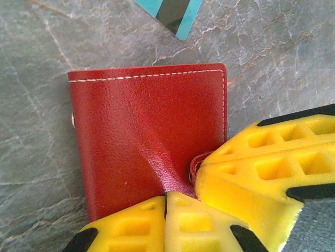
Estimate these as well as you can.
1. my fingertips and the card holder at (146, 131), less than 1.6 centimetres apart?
nope
